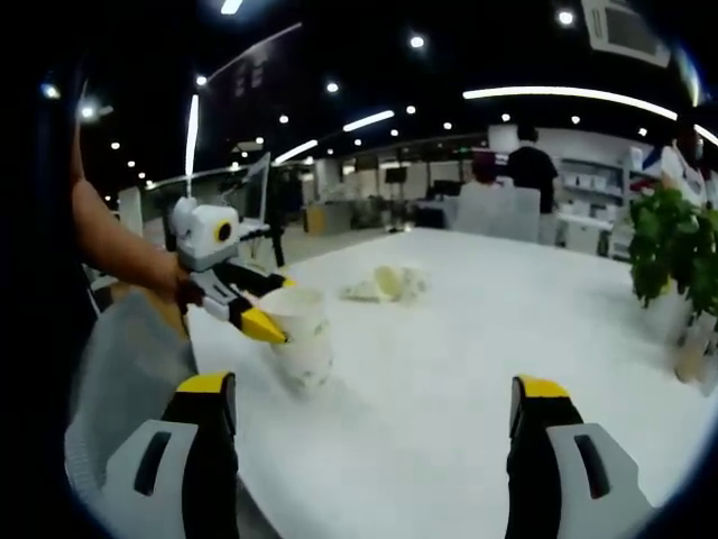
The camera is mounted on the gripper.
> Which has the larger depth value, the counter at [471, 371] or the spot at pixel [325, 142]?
The spot at pixel [325, 142]
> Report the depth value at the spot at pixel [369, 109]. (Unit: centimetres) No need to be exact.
About 388 cm
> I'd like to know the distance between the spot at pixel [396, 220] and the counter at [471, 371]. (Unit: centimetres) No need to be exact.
About 563 cm
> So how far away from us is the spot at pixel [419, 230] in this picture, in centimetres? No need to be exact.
About 127 cm
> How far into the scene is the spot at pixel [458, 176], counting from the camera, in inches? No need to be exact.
About 196 in
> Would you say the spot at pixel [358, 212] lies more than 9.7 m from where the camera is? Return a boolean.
False
